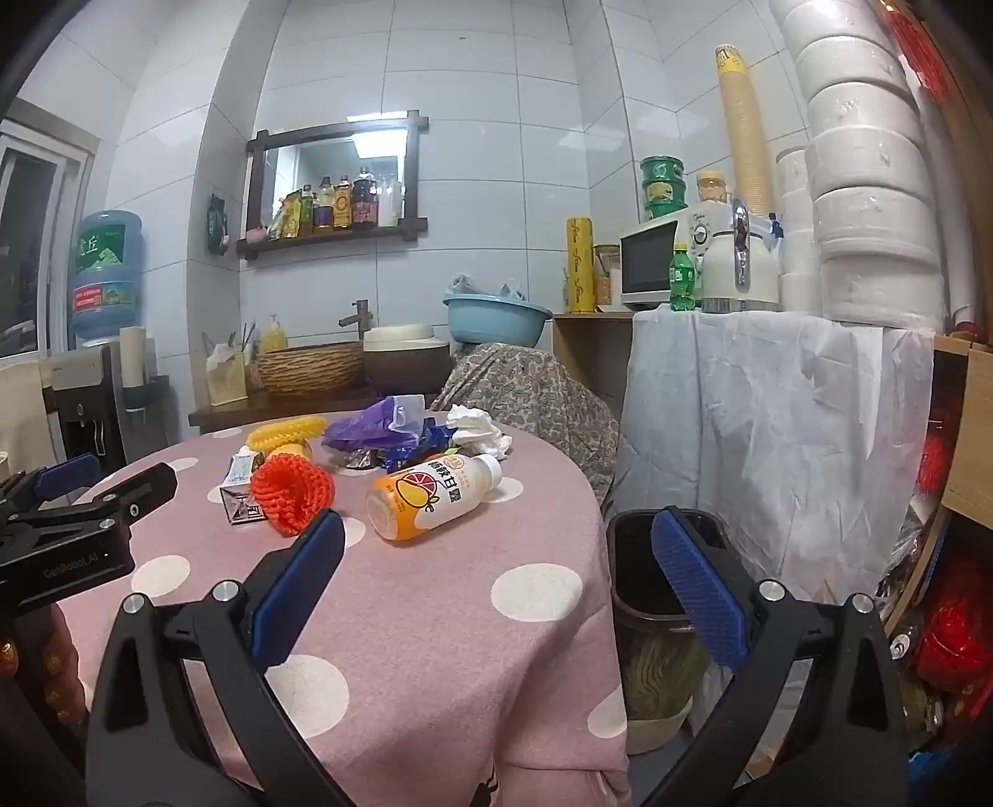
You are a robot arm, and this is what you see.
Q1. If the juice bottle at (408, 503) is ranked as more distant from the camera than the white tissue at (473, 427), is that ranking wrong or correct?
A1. Wrong

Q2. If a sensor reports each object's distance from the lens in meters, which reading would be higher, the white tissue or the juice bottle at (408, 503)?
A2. The white tissue

